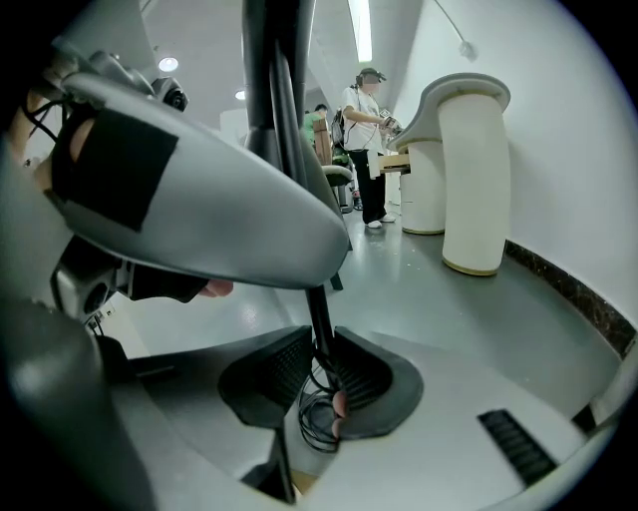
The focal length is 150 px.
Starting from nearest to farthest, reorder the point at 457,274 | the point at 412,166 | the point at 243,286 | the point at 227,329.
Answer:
1. the point at 227,329
2. the point at 457,274
3. the point at 243,286
4. the point at 412,166

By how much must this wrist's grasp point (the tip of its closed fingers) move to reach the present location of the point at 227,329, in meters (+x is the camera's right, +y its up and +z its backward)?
(-0.305, -0.194, -0.307)

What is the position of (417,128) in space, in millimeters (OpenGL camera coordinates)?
(554, 744, -655)

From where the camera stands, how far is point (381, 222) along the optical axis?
1.730 metres

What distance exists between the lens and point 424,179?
89.9 cm

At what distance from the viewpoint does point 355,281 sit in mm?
611

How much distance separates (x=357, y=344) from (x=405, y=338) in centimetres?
34.5

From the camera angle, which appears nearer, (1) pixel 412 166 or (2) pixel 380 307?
(2) pixel 380 307

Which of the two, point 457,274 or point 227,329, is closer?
point 227,329

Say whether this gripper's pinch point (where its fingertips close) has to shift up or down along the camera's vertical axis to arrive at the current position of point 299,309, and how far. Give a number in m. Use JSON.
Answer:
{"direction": "down", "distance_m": 0.135}

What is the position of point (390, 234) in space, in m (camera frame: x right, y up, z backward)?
(0.566, 0.168, -1.219)

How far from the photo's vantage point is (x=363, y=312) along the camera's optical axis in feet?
1.428

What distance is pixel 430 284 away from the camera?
497 mm

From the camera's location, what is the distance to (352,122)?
1.145 m

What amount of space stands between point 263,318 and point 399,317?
0.421m

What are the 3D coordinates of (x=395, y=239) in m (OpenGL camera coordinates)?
(0.540, 0.111, -1.076)

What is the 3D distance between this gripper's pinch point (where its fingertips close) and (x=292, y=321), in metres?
0.372

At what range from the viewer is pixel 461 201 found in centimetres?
45.7

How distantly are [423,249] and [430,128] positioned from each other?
74.1cm

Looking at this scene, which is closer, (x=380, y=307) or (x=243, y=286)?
(x=380, y=307)

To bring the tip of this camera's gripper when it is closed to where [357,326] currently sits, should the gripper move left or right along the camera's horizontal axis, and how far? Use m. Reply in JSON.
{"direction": "right", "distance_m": 0.100}

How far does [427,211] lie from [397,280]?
0.760 m

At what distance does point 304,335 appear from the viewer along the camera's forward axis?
94mm

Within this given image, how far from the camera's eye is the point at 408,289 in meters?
0.499

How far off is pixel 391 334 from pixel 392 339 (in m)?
0.022

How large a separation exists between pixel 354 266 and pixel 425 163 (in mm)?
906

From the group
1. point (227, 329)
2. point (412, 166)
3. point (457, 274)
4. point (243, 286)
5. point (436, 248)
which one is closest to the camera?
point (227, 329)
